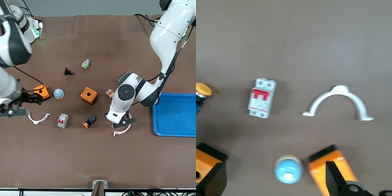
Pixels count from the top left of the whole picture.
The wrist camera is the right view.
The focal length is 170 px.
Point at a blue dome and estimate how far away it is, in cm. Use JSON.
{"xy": [288, 169], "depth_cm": 37.6}
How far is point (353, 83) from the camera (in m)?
0.376
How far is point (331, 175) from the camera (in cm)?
12.7
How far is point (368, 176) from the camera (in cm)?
41.5
